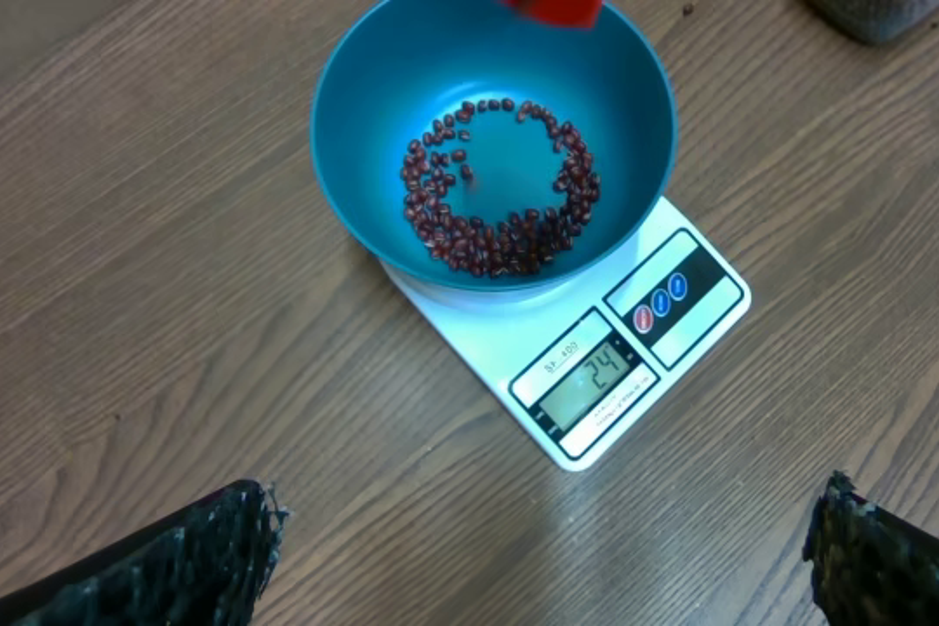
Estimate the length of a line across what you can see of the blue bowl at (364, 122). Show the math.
Real span ≈ 16.2 cm
Opposite edges: (312, 145), (675, 145)
Span in the image = 675 - 312 = 363 px
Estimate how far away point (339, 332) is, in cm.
33.0
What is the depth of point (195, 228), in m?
0.344
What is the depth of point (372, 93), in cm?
28.6
